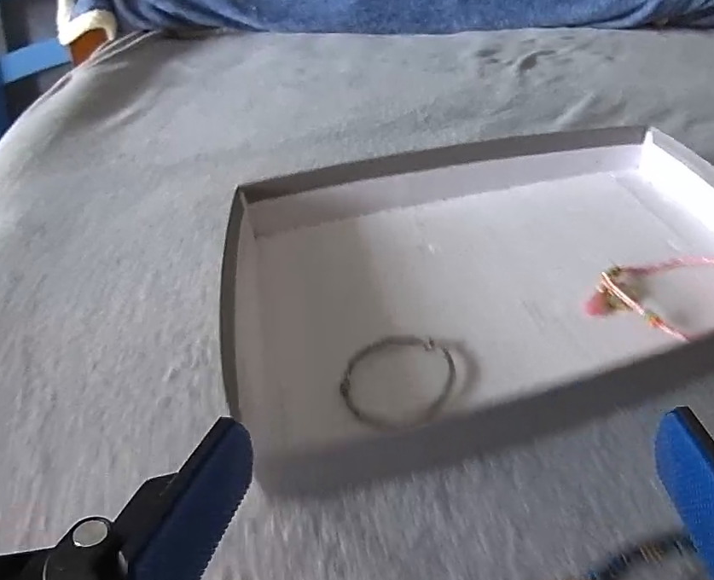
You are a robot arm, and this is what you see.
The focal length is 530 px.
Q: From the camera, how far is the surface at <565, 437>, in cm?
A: ~19 centimeters
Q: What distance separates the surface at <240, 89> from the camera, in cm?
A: ~56 centimeters
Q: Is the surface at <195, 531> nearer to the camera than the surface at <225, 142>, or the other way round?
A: the surface at <195, 531>
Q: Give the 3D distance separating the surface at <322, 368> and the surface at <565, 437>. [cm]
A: ~11 centimeters
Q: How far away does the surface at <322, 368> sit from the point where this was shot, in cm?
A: ~23 centimeters
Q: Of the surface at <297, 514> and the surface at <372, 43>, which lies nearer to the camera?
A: the surface at <297, 514>
